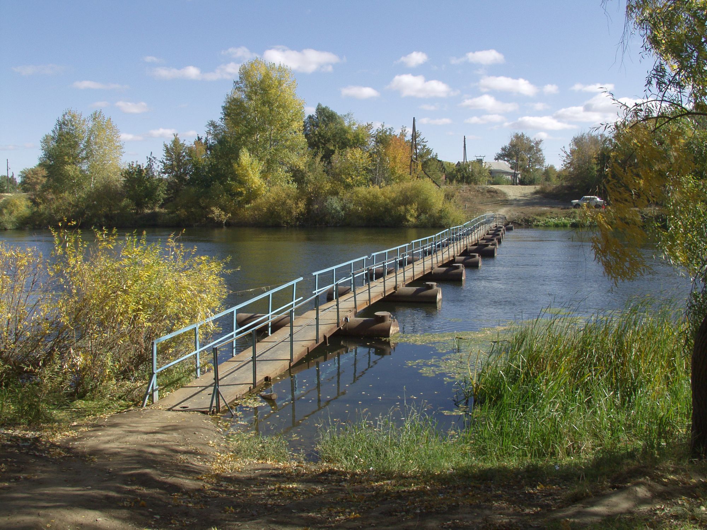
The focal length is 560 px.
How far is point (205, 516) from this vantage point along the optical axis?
427 cm

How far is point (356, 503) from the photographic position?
4.54m

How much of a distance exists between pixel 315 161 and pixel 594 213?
198 ft

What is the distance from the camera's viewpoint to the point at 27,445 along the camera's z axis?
18.2 feet

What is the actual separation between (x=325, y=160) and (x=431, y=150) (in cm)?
1673

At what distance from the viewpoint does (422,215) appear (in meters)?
55.5

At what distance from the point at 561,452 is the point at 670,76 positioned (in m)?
4.91

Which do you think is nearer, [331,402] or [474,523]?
[474,523]

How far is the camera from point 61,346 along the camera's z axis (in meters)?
8.20

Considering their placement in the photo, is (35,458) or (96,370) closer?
(35,458)

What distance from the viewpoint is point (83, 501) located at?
4.26m

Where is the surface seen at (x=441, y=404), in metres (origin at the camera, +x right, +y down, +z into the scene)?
(1.46, 2.30, 9.24)

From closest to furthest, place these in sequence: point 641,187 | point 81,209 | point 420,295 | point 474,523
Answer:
point 474,523 < point 641,187 < point 420,295 < point 81,209

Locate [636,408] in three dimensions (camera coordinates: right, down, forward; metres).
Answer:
(3.71, 1.88, 7.32)

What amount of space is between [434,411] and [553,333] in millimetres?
2654

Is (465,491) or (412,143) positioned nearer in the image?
(465,491)

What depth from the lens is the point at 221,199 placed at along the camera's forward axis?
204 ft

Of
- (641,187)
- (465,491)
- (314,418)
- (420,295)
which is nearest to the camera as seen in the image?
(465,491)

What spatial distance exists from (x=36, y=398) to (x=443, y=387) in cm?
640

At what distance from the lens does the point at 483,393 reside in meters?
8.84

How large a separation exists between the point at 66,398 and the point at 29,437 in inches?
79.7

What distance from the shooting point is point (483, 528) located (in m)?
3.87

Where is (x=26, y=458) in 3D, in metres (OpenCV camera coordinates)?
(-3.04, 1.79, 5.19)
